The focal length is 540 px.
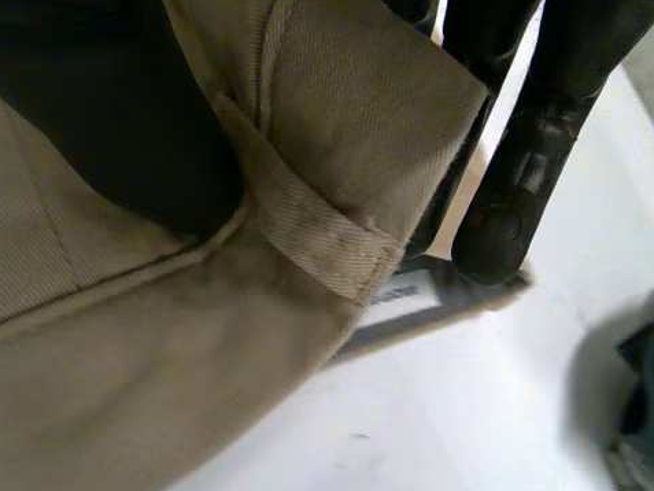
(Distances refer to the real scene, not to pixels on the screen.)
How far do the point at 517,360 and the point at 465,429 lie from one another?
0.058m

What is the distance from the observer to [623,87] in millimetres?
574

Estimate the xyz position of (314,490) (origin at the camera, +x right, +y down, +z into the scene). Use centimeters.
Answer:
(-0.4, 7.8, 16.9)

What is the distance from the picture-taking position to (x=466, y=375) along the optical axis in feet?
0.771

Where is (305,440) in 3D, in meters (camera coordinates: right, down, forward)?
(-0.007, 0.064, 0.173)

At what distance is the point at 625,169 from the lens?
1.550 ft

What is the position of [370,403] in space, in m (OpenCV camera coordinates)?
(0.016, 0.058, 0.196)

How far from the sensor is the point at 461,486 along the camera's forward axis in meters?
0.209

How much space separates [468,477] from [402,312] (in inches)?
2.82

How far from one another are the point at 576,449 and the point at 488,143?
0.174 metres

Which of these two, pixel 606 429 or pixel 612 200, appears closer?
pixel 606 429

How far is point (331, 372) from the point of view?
0.622ft

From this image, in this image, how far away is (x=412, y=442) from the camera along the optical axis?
7.94 inches

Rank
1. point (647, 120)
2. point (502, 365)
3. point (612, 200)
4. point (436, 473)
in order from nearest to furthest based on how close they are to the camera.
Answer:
point (436, 473) → point (502, 365) → point (612, 200) → point (647, 120)

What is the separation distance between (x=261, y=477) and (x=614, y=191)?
387mm

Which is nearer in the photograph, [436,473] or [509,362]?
[436,473]

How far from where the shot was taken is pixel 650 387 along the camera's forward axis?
0.768ft

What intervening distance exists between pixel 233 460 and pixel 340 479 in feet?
0.133

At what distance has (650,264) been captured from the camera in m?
0.427

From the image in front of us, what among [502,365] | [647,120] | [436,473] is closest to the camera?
[436,473]

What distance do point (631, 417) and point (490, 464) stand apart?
0.073 metres

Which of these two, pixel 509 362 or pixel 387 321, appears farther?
pixel 509 362

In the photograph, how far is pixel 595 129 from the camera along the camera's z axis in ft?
1.499
